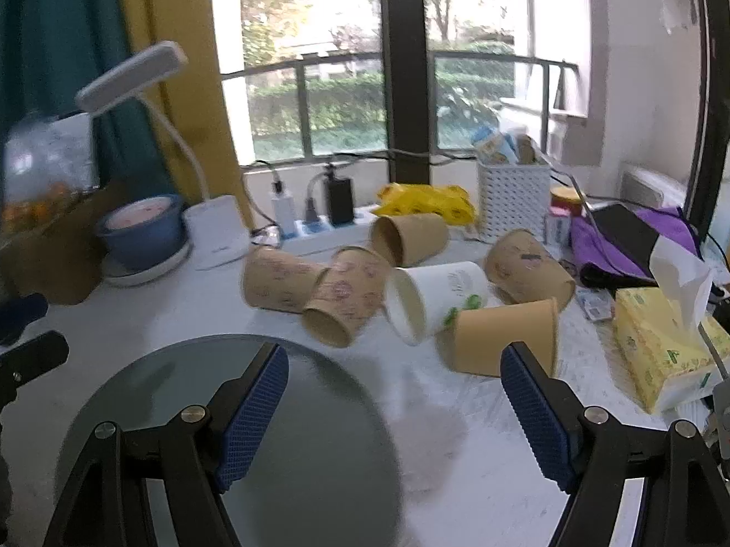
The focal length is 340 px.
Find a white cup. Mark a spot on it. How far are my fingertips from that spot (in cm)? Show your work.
Where the fingertips would meet: pixel (397, 346), depth ≈ 12.9 cm
White cup: pixel (435, 297), depth ≈ 28.0 cm
Forward = object depth − fingertip depth = 28.0 − 12.9 = 15.1 cm
Right of the fingertips ≈ 3.2 cm
Down from the fingertips ≈ 0.0 cm
Total distance = √(forward² + right² + down²) = √(15.1² + 3.2² + 0.0²) = 15.4 cm
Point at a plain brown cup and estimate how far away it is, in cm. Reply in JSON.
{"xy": [501, 336], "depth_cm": 23.8}
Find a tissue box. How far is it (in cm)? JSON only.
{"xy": [669, 345], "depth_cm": 19.3}
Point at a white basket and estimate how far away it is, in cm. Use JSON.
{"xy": [511, 202], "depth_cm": 43.5}
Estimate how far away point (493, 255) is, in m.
0.340
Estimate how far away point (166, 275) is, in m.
0.429
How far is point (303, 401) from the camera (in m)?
0.250
